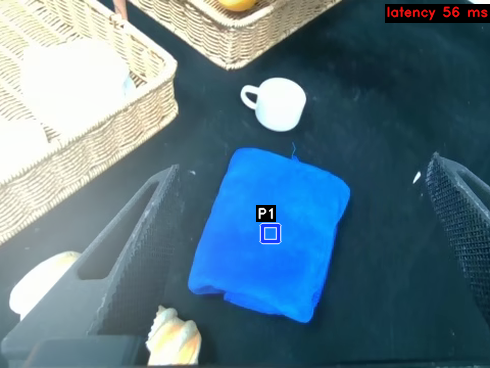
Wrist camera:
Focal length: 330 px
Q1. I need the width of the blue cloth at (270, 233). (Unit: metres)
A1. 0.11

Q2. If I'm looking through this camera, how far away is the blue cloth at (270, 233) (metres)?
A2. 0.29

